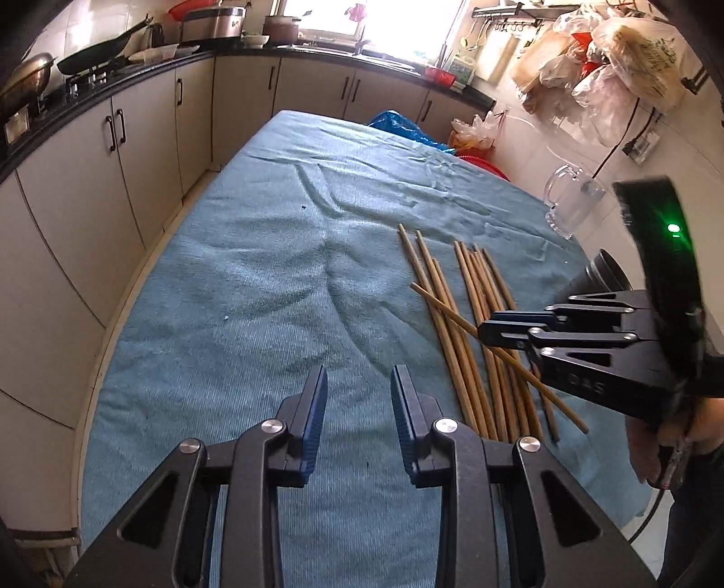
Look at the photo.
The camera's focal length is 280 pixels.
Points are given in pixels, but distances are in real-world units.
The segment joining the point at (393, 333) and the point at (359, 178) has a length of 8.7 inches.
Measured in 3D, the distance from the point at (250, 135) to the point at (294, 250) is 55.5 inches.
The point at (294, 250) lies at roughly 9.1 inches from the camera.
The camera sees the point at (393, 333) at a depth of 8.4 inches.
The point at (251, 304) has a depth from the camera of 7.5 inches.
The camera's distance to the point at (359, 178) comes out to 13.1 inches.
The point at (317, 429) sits 3.5 inches from the camera.
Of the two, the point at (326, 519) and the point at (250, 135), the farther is the point at (250, 135).
